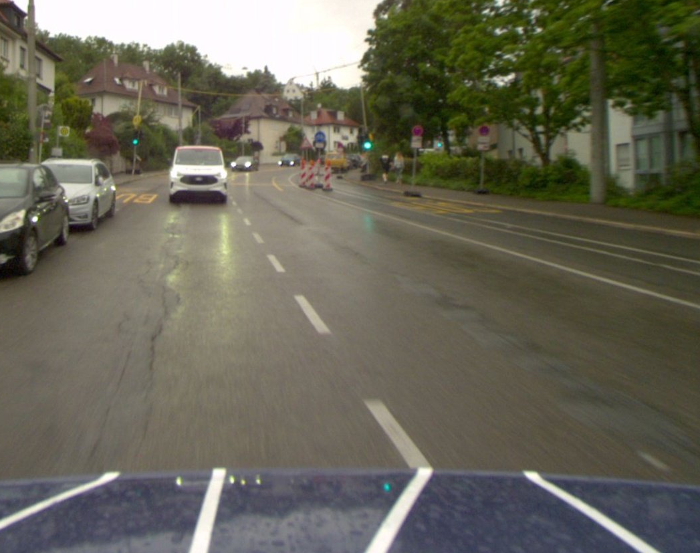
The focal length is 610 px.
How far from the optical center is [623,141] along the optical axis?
1170 inches

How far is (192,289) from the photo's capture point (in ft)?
25.3

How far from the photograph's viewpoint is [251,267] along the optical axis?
30.2ft

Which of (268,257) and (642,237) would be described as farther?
(642,237)

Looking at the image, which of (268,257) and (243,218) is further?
(243,218)

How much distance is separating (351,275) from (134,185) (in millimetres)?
22450

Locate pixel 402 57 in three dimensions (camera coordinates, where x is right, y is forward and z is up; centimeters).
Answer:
(295, 3647, 1316)

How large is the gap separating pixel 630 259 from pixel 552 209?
787cm

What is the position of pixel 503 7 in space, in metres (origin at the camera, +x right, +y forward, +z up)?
(5.80, 24.17, 10.53)

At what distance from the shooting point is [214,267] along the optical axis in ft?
29.9

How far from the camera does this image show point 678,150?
26.0m

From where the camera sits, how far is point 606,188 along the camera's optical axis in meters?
18.5

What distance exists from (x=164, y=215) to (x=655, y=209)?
12.4 meters

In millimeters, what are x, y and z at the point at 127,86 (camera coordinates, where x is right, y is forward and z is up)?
(-25415, 63461, 21174)

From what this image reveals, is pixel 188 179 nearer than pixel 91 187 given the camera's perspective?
No

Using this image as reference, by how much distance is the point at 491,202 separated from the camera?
69.1ft

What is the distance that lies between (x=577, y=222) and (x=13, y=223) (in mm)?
12697

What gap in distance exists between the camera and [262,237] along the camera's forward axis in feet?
40.7

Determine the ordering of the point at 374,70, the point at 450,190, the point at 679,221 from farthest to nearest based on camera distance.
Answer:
the point at 374,70
the point at 450,190
the point at 679,221

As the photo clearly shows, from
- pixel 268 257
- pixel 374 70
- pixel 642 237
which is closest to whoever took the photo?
pixel 268 257

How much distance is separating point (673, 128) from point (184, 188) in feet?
62.7

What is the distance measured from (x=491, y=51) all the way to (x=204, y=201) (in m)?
11.4

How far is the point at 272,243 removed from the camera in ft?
37.9
